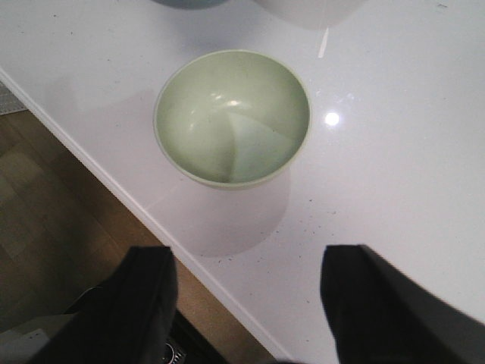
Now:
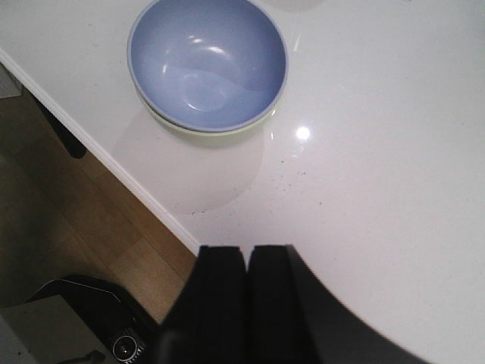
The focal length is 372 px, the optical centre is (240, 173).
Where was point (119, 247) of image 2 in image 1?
hidden
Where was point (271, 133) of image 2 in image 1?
[298, 170]
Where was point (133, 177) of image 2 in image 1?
[159, 223]
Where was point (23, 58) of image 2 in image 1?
[46, 101]
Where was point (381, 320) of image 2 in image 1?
out of view
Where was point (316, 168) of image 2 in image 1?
[347, 207]
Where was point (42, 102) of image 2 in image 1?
[67, 147]
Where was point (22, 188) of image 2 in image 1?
[58, 196]
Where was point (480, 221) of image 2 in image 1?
out of view
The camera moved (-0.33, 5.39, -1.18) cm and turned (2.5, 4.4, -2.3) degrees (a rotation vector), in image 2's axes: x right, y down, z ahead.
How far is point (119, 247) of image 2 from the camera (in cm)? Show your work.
In image 1: hidden, so can't triangulate
Depth ≈ 112.5 cm
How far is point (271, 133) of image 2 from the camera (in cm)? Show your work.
In image 1: (298, 170)
Lens distortion: small
Corrected for the turn = (298, 170) rotated by (-2.5, -4.4, 2.3) degrees = (269, 188)
Disparity in y = 188 - 133 = 55 px
Pixels from centre = 188 - 173 = 15 px
Depth = (focal length × move down - pixels from centre × move ahead) / disparity = (372 × 5.39 - 15 × (-1.18)) / 55 = (2005.08 - (-17.7)) / 55 = 2022.78 / 55 = 36.8 cm
